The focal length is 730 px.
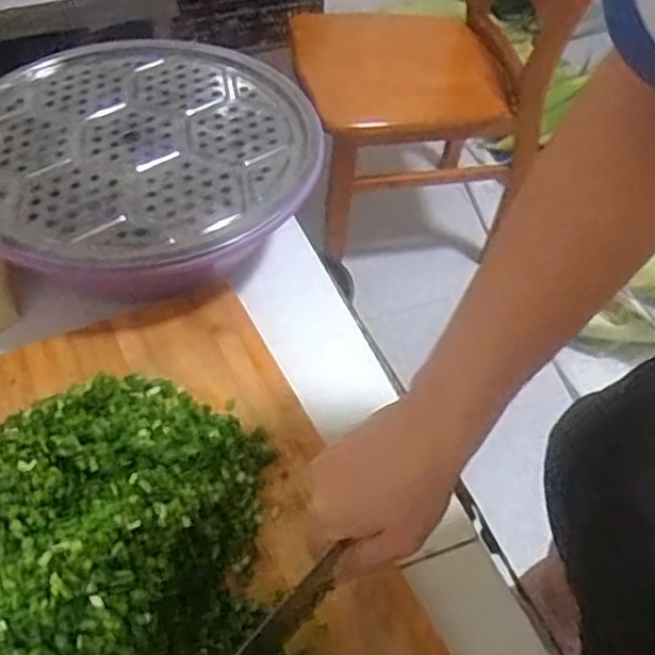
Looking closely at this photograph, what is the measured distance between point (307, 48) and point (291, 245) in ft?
3.26

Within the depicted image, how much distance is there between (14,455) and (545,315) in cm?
35.0

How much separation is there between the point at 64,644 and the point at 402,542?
0.20 m

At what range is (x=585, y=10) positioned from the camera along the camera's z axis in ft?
4.10

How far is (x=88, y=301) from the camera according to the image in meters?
0.65

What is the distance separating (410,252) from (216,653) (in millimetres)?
1387

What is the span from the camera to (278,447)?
1.788ft

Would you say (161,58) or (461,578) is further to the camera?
(161,58)

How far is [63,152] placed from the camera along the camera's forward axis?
653 millimetres

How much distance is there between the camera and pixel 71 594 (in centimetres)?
41.4

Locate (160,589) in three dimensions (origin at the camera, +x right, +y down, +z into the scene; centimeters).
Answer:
(-10.0, 15.6, 43.6)

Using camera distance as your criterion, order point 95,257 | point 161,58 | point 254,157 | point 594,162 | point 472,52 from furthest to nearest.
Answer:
point 472,52 > point 161,58 > point 254,157 > point 95,257 > point 594,162

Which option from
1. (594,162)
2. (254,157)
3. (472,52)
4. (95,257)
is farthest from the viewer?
(472,52)

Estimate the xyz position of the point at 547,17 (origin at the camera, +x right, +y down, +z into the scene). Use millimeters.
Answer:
(380, -540, 1303)

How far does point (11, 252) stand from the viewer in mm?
563

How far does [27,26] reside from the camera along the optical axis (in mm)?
980

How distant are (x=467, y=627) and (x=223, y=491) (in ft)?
0.78

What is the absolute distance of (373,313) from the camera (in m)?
1.69

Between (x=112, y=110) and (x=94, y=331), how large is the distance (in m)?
0.24

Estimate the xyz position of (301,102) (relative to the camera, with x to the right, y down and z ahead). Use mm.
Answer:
(-26, -220, 710)

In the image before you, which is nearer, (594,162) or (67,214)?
(594,162)

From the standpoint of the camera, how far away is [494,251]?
0.39 meters

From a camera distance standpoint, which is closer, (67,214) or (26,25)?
(67,214)
